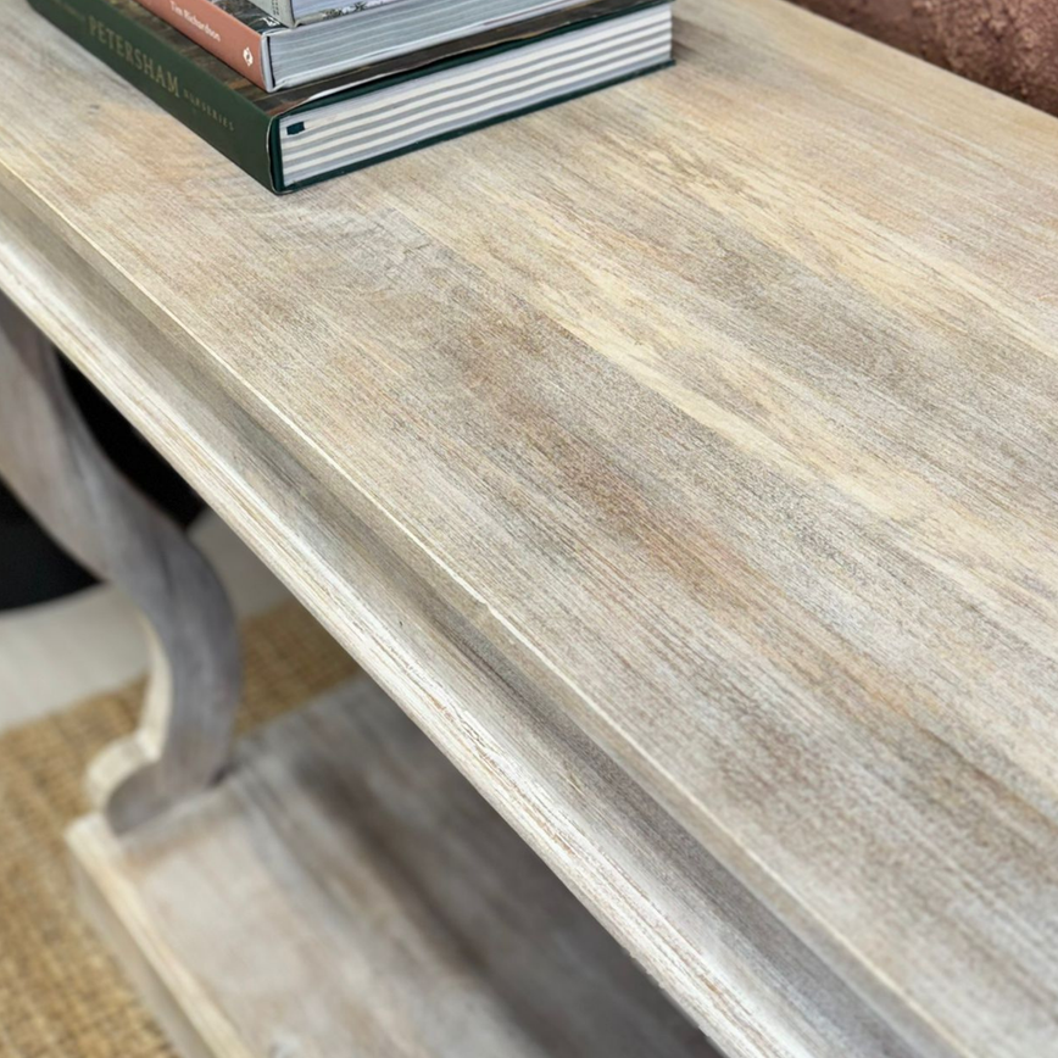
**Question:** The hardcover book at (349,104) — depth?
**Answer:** 1.25 meters

